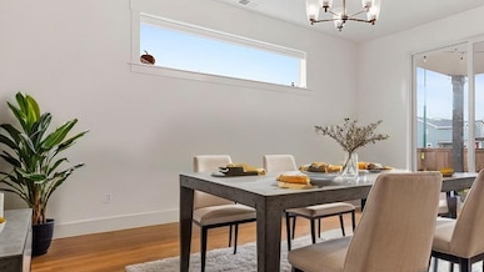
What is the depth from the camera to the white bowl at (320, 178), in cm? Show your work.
Edges: (305, 174), (339, 175)
Actual size across the line of sight ≈ 20.5 cm
Size in the image = √((339 - 305)² + (175 - 174)²) = 34 px
Focal length ≈ 340 px
Distance from the camera = focal length · actual size / size in the image = 340 · 20.5 / 34 = 205.0 cm
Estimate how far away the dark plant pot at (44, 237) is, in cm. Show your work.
Edges: (46, 219), (45, 254)
Actual size across the line of sight ≈ 30.1 cm
Size in the image = √((46 - 45)² + (254 - 219)²) = 35 px
Distance from the camera = focal length · actual size / size in the image = 340 · 30.1 / 35 = 292.4 cm
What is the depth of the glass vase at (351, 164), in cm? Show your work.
Edges: (353, 152), (353, 179)
Actual size across the line of sight ≈ 17.8 cm
Size in the image = 179 - 152 = 27 px
Distance from the camera = focal length · actual size / size in the image = 340 · 17.8 / 27 = 224.1 cm
